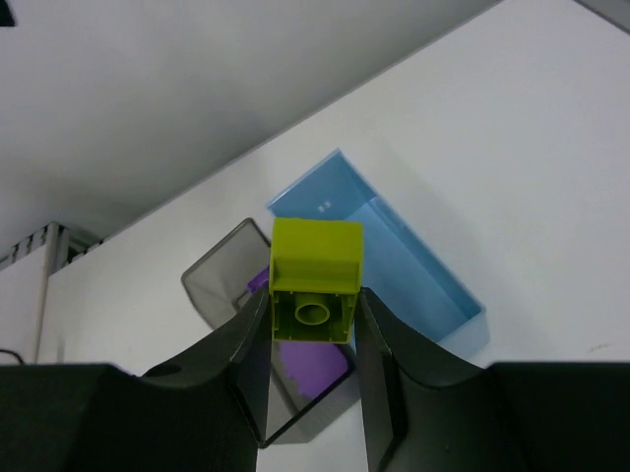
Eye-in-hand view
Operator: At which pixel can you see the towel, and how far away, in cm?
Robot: I don't see any towel in this image.
Operator: Where in the image can you see the blue tub?
Robot: x=404, y=260
Operator: Where along the depth axis is the dark grey tub, counting from the camera?
Robot: The picture puts the dark grey tub at a depth of 34.8 cm.
